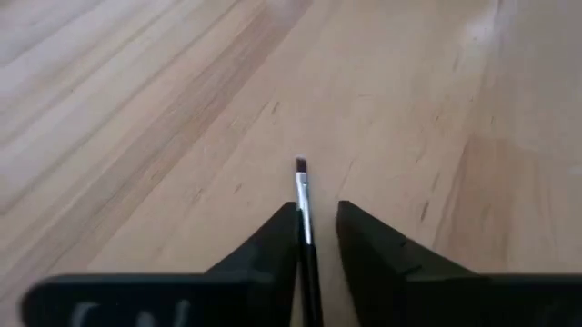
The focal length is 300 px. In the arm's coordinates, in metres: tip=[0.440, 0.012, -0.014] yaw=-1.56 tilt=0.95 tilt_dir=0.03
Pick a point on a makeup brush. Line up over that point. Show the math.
Makeup brush: pixel (303, 204)
Spot straight below the gripper: (320, 217)
Error right in the image: about -0.007 m
Error up in the image: about -0.001 m
Image right, in the arm's axes = (cos(yaw), sin(yaw)) = (cos(-1.56), sin(-1.56)) = (0.011, -1.000)
Image up, in the arm's axes = (-sin(yaw), cos(yaw)) = (1.000, 0.011)
Move = error right * image right + error up * image up = -0.007 * (0.011, -1.000) + (-0.001) * (1.000, 0.011) = (-0.001, 0.007) m
Goal = tip + move = (0.440, 0.012) + (-0.001, 0.007) = (0.439, 0.019) m
Length of the move = sqrt((-0.001)^2 + 0.007^2) = 0.007 m
Lined up before moving (within 0.02 m)? 0.007 < 0.02, so yes
